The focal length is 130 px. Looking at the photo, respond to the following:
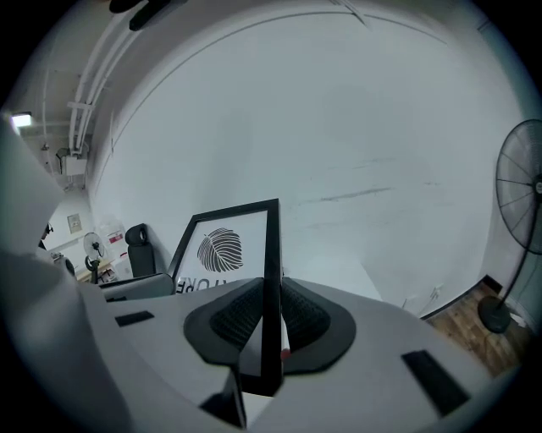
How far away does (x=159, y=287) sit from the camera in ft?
0.40

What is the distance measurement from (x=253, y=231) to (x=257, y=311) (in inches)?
3.17

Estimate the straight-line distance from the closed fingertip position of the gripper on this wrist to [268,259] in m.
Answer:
0.02

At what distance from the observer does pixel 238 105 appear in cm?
44.8

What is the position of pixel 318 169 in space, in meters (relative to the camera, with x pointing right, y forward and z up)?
(0.182, 0.448, 0.167)

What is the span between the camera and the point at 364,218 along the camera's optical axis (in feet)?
1.44

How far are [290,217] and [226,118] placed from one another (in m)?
0.52

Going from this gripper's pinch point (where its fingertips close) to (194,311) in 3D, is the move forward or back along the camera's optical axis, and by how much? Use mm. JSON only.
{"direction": "back", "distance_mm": 53}

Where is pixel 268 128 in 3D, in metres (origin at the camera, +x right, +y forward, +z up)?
(-0.004, 0.451, 0.341)

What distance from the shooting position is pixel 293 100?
1.306ft

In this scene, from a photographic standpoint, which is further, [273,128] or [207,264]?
[273,128]

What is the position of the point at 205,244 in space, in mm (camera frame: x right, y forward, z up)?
(-80, 147, -38)

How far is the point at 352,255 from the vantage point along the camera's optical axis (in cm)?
48.2

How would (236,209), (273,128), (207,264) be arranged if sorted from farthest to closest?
1. (273,128)
2. (236,209)
3. (207,264)

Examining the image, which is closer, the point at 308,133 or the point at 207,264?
the point at 207,264

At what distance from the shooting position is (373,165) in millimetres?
388

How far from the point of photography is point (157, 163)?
2.068 ft

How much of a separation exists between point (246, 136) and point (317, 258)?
23.65 inches

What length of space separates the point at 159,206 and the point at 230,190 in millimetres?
597

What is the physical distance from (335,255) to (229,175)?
0.58 m

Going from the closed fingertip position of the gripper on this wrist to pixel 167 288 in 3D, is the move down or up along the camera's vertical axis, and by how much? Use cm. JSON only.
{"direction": "down", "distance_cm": 3.9}

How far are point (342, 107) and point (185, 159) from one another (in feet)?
2.50

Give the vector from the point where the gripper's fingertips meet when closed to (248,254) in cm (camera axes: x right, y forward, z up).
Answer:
(-1.6, 2.4, 1.1)

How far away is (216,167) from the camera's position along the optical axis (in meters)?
0.55

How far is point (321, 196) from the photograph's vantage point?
0.47m

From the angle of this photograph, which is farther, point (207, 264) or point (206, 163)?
point (206, 163)

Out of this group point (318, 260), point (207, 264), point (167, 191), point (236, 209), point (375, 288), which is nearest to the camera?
point (207, 264)
